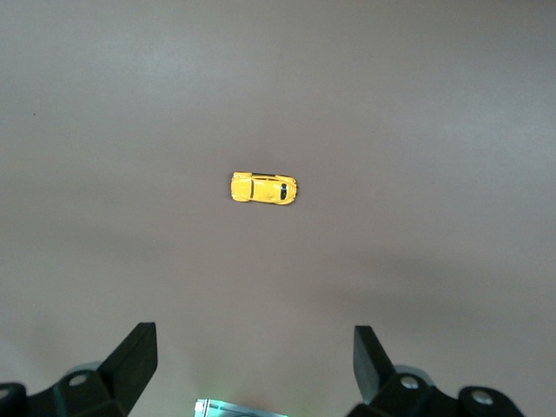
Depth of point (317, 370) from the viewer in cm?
62.5
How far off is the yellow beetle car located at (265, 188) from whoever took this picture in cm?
53.1
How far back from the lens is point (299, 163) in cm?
55.2
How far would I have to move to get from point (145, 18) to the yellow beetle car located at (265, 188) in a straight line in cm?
32.3
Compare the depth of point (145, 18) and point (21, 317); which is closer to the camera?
point (145, 18)
